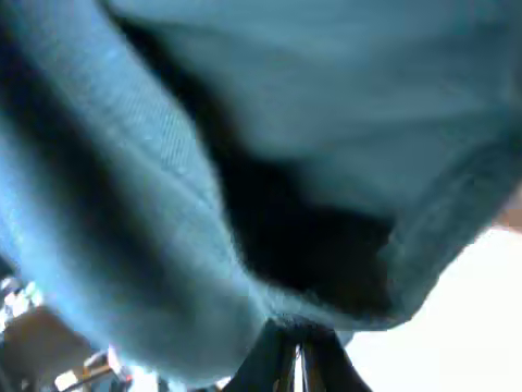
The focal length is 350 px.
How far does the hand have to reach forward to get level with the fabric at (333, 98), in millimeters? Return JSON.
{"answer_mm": 21}
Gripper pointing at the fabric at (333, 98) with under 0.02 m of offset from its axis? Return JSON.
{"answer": false}
